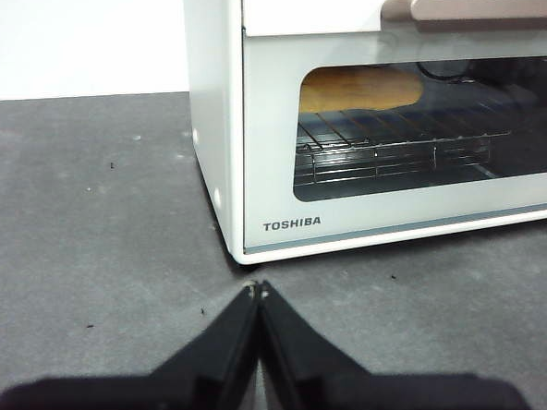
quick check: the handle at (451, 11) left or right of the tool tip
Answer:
right
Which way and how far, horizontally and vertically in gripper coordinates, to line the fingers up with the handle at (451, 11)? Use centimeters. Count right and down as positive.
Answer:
[9.0, -8.9]
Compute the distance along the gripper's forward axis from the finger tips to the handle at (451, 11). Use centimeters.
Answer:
11.5
